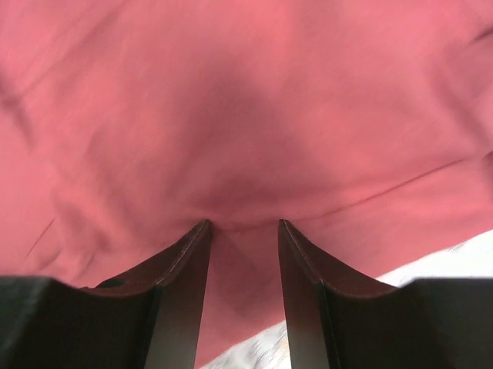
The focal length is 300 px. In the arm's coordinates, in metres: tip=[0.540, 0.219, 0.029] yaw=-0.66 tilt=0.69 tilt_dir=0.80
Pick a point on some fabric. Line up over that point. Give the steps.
Fabric: pixel (336, 117)
Going straight down, the gripper lands at: (242, 221)
Error right in the picture ≈ 0.047 m
Error up in the picture ≈ 0.053 m
Picture right, in the arm's axes = (cos(yaw), sin(yaw)) = (cos(-0.66), sin(-0.66)) = (0.790, -0.613)
Picture up, in the arm's axes = (-sin(yaw), cos(yaw)) = (0.613, 0.790)
Move = error right × picture right + error up × picture up = 0.047 × (0.790, -0.613) + 0.053 × (0.613, 0.790) = (0.070, 0.013) m
New position = tip + move = (0.540, 0.219) + (0.070, 0.013) = (0.610, 0.232) m
Distance to move = √(0.070² + 0.013²) = 0.071 m
Lined up to begin with (within 0.02 m)? 0.071 ≥ 0.02, so no
